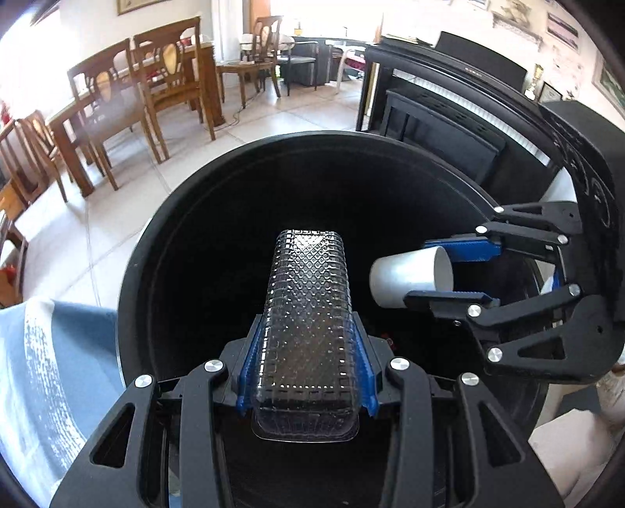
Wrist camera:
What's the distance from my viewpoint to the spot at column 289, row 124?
Looks like 1755 millimetres.
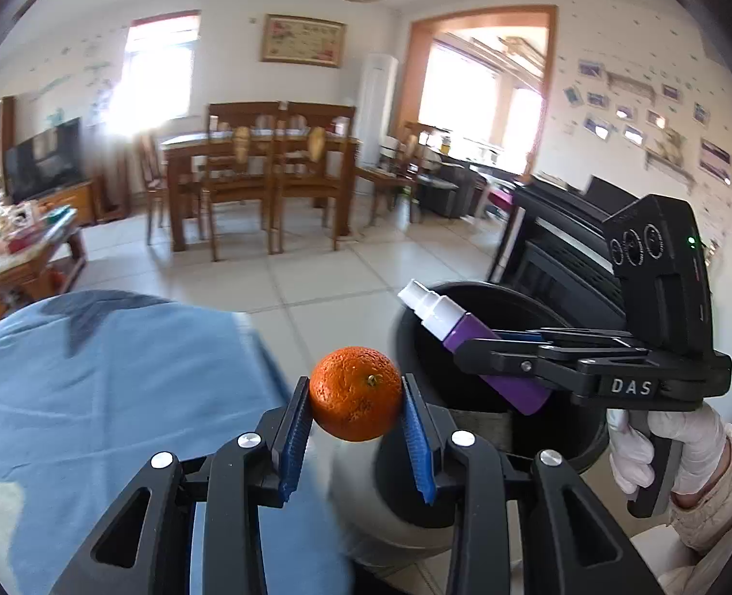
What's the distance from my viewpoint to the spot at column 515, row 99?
Looks like 3489 millimetres.
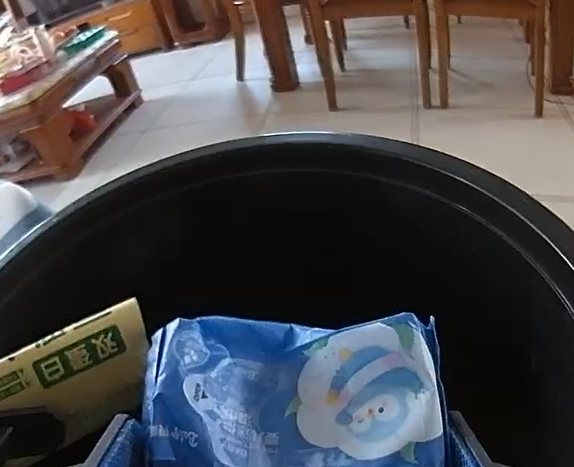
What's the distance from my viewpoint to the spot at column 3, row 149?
Looks like 2028 millimetres.
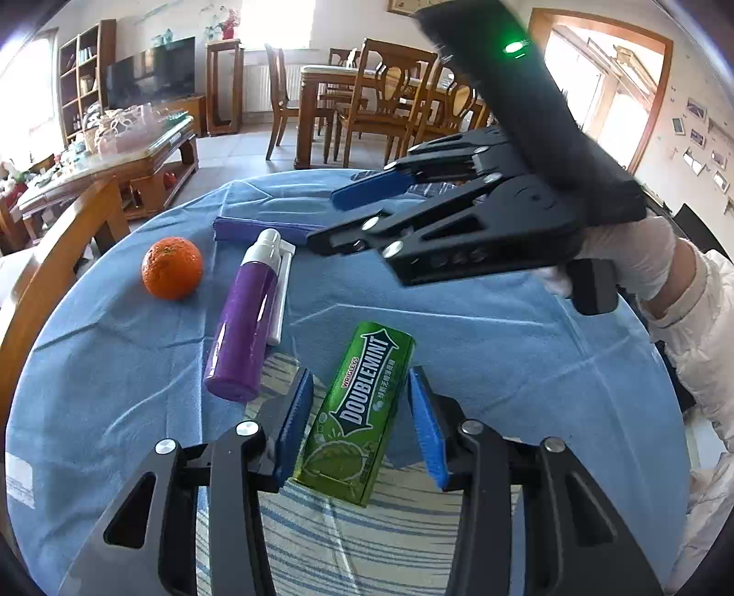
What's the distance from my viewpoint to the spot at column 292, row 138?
Looks like 2112 millimetres.
